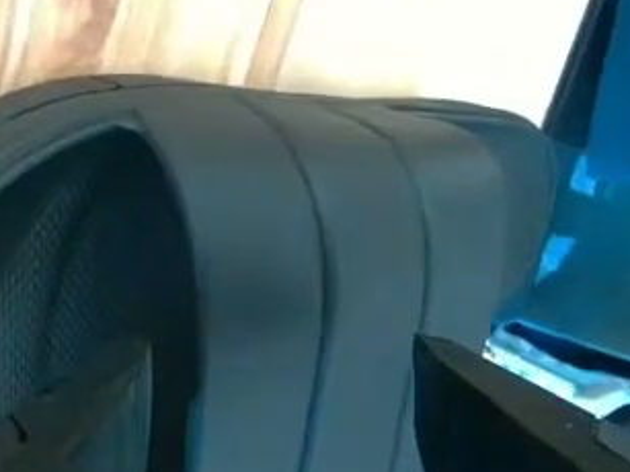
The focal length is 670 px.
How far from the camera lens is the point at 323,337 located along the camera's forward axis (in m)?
0.132

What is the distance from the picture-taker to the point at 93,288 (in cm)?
13.4

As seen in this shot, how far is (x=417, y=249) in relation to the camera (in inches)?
5.85

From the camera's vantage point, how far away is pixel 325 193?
12.8 cm

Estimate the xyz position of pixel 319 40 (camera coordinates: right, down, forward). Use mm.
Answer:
(1, -56, 193)

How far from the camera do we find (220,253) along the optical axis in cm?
11.3

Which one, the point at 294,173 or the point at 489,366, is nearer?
the point at 489,366

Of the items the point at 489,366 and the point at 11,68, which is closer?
the point at 489,366

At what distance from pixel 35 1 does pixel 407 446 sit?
0.128 metres

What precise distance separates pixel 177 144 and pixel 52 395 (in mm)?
51

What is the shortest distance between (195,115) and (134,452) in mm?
61

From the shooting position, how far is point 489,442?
0.082m

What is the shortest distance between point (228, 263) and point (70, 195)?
0.118 ft

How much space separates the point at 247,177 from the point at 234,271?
0.056ft

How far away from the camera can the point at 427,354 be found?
10.0 cm

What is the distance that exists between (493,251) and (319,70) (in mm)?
73

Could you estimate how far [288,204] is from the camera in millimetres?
123

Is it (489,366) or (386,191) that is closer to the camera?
(489,366)

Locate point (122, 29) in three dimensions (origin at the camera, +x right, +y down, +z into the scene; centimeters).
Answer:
(-4.1, -4.3, 13.6)

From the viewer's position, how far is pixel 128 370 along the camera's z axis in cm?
8.5

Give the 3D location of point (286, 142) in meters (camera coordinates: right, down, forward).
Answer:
(-0.006, -0.018, 0.127)

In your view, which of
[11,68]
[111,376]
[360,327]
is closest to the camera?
[111,376]

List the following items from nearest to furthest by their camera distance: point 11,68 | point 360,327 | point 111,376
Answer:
point 111,376 < point 11,68 < point 360,327
